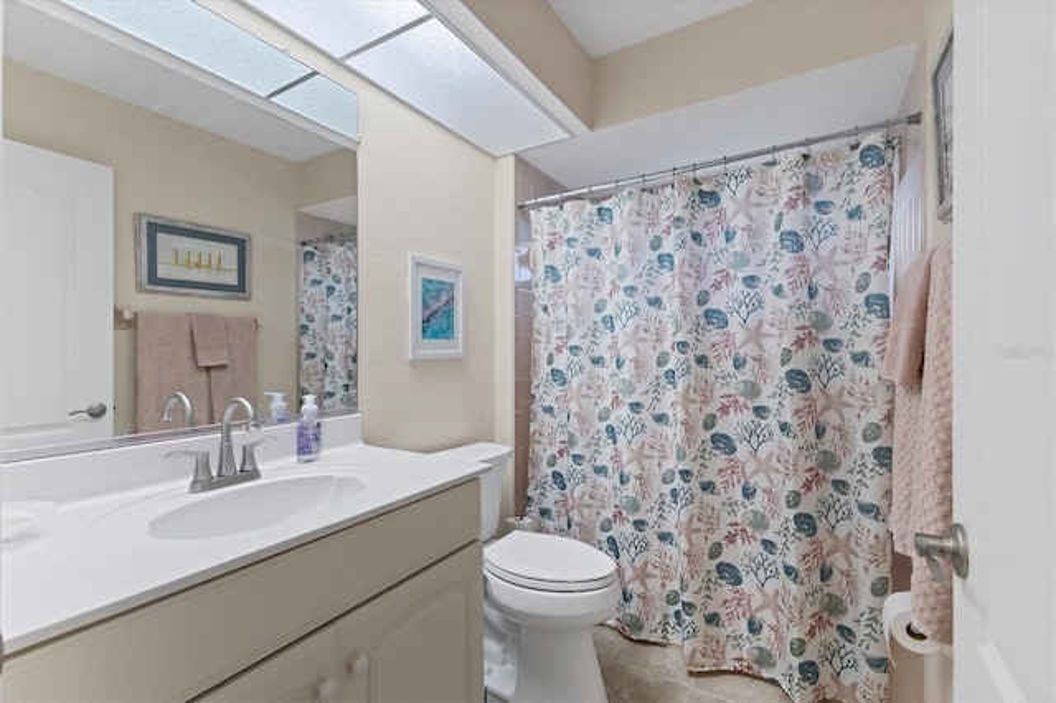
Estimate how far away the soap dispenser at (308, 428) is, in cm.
134.0
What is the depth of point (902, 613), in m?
1.137
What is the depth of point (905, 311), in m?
1.111
